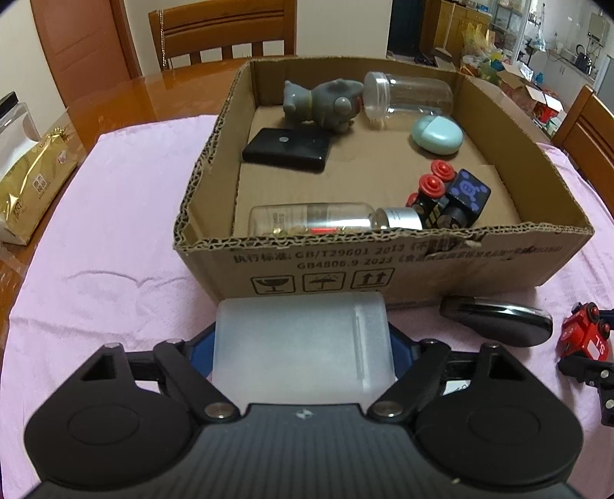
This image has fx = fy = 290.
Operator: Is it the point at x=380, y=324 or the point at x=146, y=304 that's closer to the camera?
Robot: point at x=380, y=324
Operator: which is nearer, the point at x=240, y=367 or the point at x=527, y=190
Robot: point at x=240, y=367
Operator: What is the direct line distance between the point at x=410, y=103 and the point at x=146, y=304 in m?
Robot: 0.30
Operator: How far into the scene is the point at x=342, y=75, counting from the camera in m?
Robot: 0.26
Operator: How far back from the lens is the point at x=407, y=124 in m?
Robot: 0.27
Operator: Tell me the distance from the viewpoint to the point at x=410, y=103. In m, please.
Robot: 0.25
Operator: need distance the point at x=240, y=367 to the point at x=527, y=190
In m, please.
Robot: 0.25
